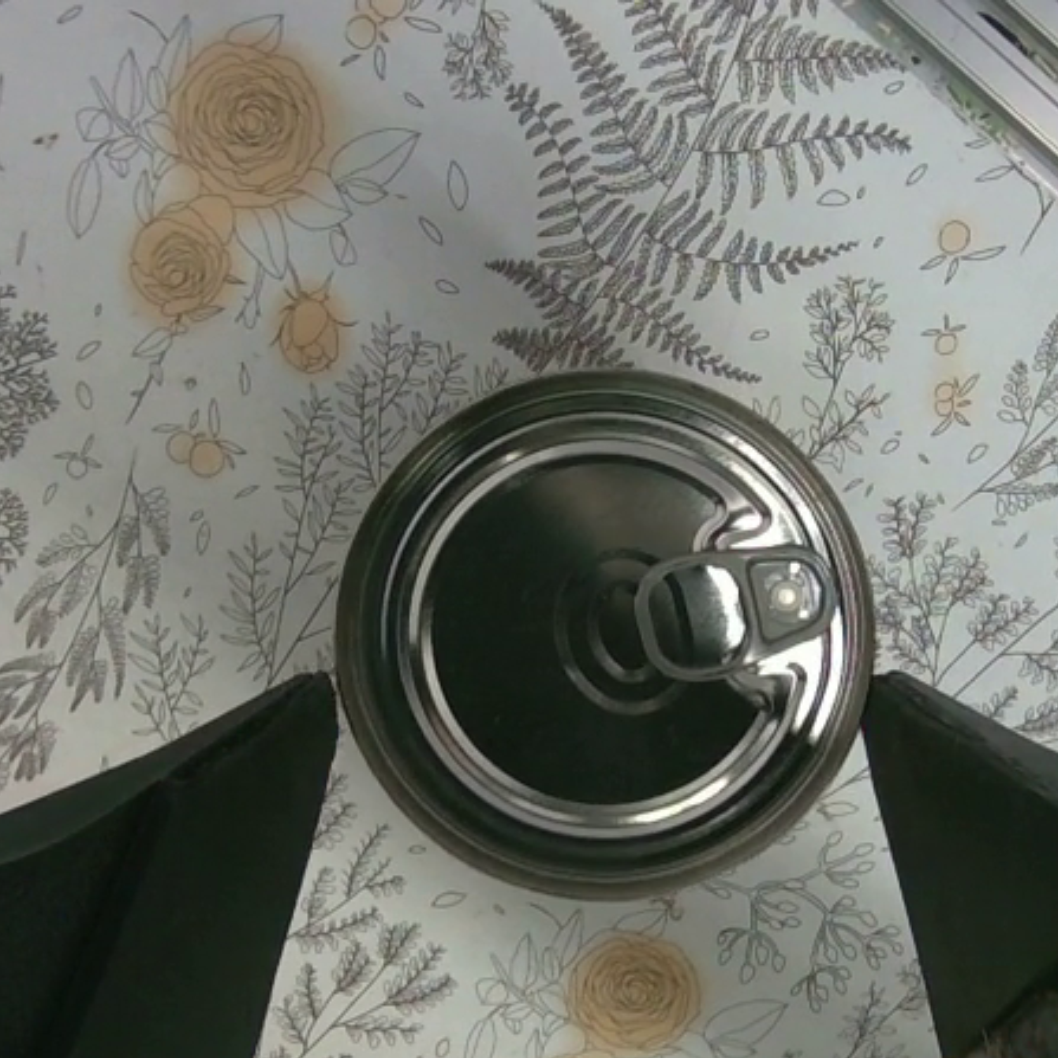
When carrying the pull-tab near column 715, row 614 past obstacles, does the arm need less clearance than with the can near column 604, row 644?
=> yes
A snug case is made for the can near column 604, row 644 and another for the pull-tab near column 715, row 614. Which case should the gripper reach for to store the can near column 604, row 644, the smaller box or the bigger box?
=> the bigger box
Which way should the pull-tab near column 715, row 614 slide to get farther from the centre of the photo, left or right?
=> right
